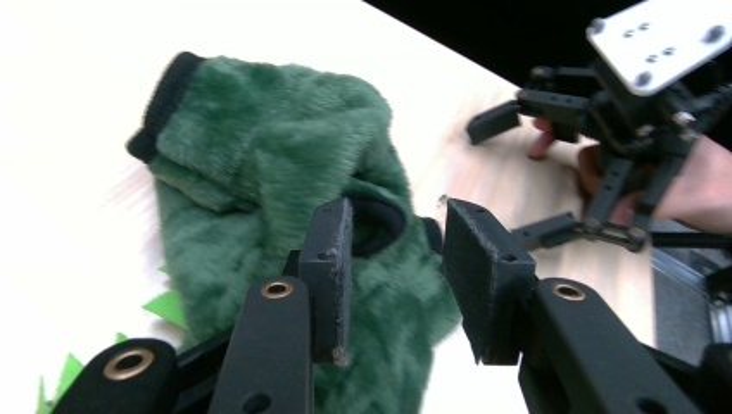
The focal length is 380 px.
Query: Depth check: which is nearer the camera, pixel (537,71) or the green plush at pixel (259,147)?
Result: the green plush at pixel (259,147)
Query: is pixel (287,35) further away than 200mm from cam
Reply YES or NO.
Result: YES
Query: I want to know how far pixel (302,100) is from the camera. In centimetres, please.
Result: 15.2cm
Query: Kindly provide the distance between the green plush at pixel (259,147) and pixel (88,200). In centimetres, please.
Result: 11.2cm
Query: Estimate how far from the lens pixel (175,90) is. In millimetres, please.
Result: 147mm
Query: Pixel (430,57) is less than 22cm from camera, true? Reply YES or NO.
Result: NO
